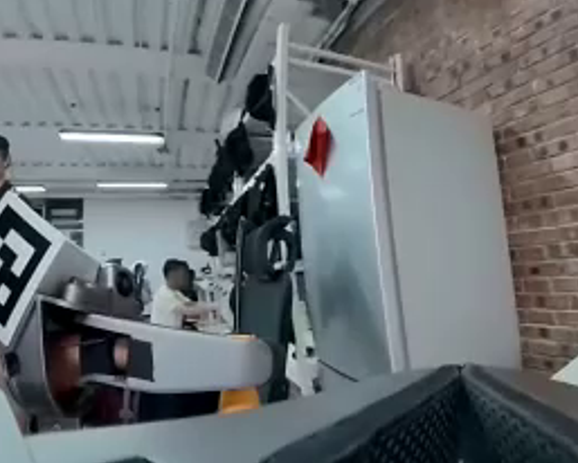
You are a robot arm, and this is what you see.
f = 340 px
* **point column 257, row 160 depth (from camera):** 2.24 m
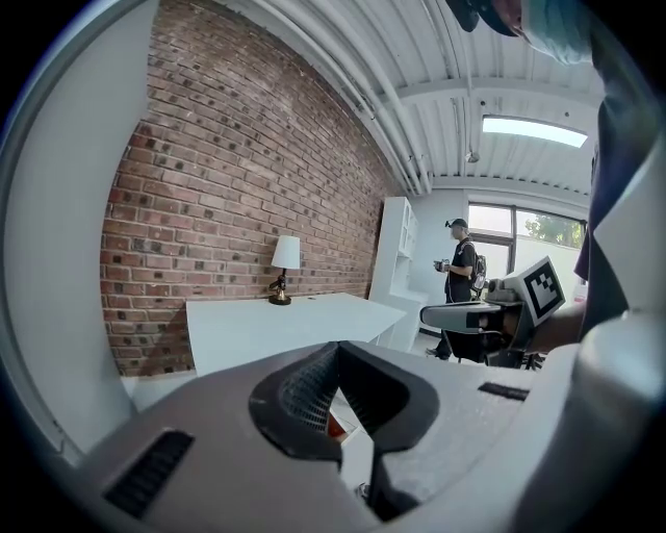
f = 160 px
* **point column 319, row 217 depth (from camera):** 1.16 m
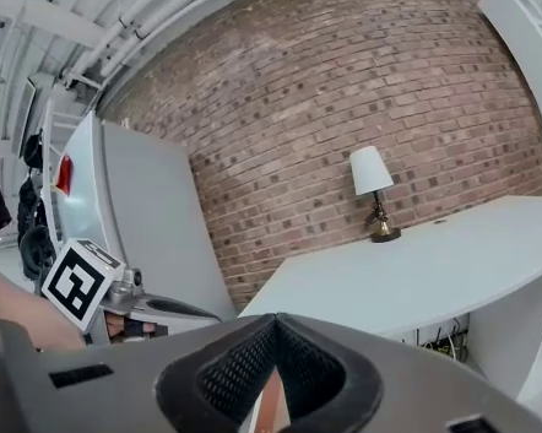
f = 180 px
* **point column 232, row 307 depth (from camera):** 1.01 m
